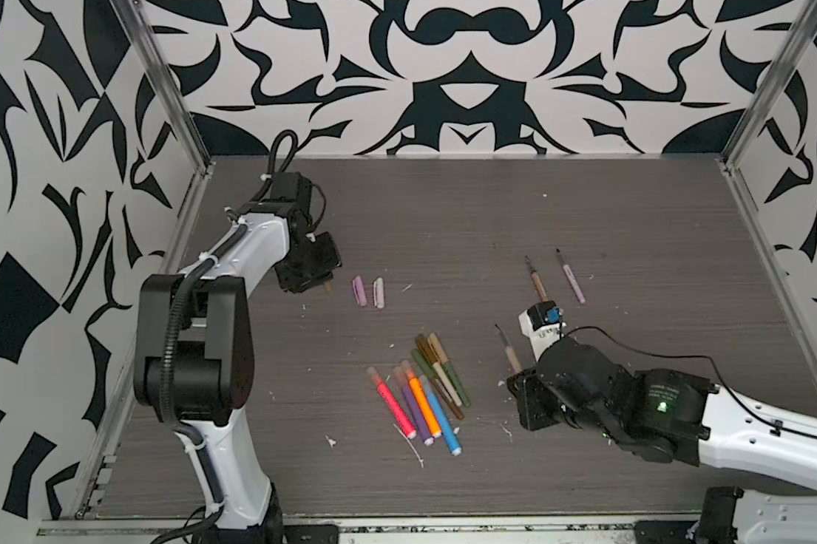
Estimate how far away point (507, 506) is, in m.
0.80
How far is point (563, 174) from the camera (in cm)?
124.7
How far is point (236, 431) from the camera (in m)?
0.56
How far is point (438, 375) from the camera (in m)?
0.91
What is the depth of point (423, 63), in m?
1.10
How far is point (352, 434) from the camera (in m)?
0.86
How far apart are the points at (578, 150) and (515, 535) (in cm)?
79.9
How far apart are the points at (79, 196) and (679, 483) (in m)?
1.00
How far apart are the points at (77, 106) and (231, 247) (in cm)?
47.9
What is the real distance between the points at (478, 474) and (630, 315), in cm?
38.7
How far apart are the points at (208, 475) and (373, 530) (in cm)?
30.9
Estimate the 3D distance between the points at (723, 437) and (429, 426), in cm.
46.4
